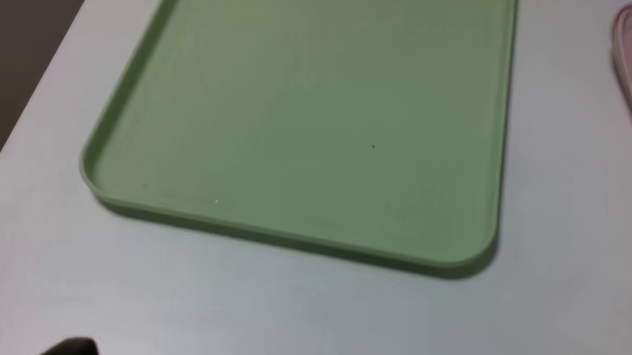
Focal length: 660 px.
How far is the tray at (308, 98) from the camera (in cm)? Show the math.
Real span: about 25.7 cm
Edge pixels: (121, 79), (506, 112)
Span in the image = sqrt((506 - 121)^2 + (112 - 79)^2) = 386 px
Depth = focal length * real span / span in the image = 660 * 25.7 / 386 = 43.9 cm
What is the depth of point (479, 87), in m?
0.463
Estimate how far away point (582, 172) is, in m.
0.431
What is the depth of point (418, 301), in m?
0.371
